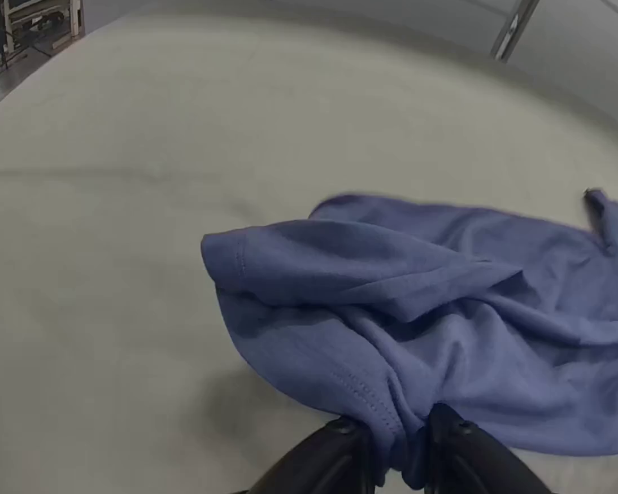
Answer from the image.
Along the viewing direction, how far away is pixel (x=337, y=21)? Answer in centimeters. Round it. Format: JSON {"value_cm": 67}
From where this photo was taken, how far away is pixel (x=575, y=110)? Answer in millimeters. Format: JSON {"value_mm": 627}
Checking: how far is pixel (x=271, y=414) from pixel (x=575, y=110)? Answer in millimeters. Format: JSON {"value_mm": 1001}
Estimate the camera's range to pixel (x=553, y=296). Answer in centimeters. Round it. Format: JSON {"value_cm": 22}
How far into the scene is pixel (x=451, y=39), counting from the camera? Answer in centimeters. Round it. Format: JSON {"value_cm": 106}
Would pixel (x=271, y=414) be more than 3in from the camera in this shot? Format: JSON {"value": true}
